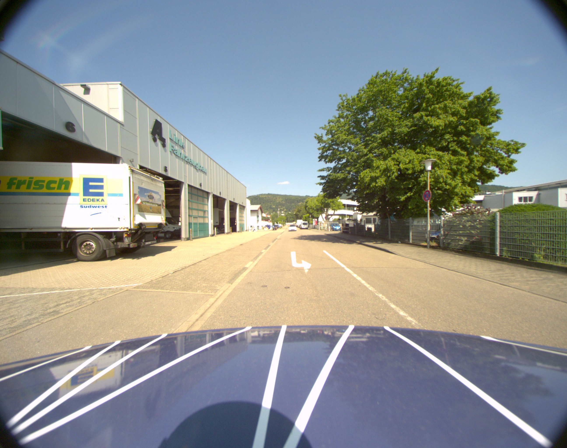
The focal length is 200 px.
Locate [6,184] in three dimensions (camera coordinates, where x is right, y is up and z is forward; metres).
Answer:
(-9.59, 1.44, 6.87)

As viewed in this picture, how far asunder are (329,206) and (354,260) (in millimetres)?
45398

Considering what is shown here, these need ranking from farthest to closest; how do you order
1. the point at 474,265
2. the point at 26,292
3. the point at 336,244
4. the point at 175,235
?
1. the point at 175,235
2. the point at 336,244
3. the point at 474,265
4. the point at 26,292

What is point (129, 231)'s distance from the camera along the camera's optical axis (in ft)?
24.1

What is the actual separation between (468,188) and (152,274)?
683 inches

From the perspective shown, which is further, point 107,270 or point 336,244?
point 336,244

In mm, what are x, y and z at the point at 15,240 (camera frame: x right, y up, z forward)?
(-10090, -515, 7465)

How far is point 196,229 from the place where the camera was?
60.4 ft

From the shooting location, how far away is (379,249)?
11754 millimetres

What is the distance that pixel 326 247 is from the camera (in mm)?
13523

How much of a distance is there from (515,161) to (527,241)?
8.29m

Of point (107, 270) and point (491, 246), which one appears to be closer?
point (107, 270)

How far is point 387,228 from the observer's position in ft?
53.2

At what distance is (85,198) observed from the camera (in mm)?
7120

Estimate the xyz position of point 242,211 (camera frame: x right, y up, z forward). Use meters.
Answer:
(-7.62, 2.68, 35.85)

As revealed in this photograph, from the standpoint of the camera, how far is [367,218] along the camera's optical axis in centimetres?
3550

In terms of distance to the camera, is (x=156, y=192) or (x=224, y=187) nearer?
(x=156, y=192)

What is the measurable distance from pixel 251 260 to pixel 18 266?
8327 millimetres

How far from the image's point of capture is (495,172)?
13.7m

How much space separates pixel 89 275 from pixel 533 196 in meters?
77.2

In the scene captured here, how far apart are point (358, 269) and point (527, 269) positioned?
4804 millimetres

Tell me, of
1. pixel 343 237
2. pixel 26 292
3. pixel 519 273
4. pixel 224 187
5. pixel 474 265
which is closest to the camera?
pixel 26 292

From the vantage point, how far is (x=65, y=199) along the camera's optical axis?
7.08 meters
